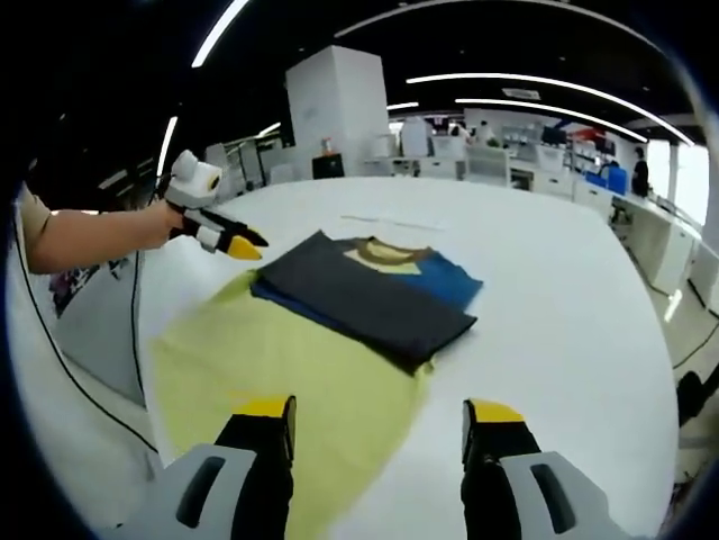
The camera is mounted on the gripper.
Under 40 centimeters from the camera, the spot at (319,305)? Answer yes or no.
yes
